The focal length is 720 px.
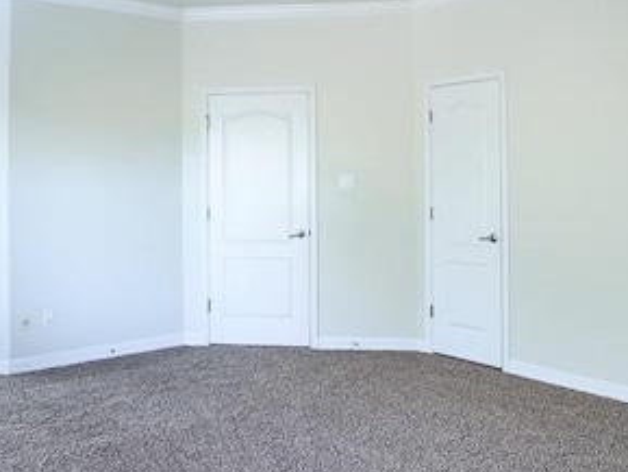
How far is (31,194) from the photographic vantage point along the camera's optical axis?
16.4 feet

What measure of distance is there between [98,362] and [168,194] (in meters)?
1.38

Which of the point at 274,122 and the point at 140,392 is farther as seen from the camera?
the point at 274,122

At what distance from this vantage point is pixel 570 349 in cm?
481

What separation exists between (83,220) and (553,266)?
3.31 metres

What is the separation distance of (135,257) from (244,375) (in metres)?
1.31

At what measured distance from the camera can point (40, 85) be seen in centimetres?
496

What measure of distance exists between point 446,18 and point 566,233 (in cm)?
181

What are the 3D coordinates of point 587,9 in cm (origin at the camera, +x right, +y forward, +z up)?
(171, 454, 143)

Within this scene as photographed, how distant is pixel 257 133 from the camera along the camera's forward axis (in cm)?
572

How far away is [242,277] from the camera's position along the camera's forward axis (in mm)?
5805

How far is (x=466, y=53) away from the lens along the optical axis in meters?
5.25

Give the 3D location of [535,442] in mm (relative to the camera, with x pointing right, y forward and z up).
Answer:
(1105, 3845, -1026)

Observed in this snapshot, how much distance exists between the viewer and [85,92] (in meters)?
5.19

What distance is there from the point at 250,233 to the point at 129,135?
1239 mm

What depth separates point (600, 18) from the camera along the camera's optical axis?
4.48m

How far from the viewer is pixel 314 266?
574 centimetres

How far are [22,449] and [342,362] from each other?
2401mm

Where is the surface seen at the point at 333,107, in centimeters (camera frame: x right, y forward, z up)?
(15, 565, 102)

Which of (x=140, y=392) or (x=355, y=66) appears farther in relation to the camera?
(x=355, y=66)
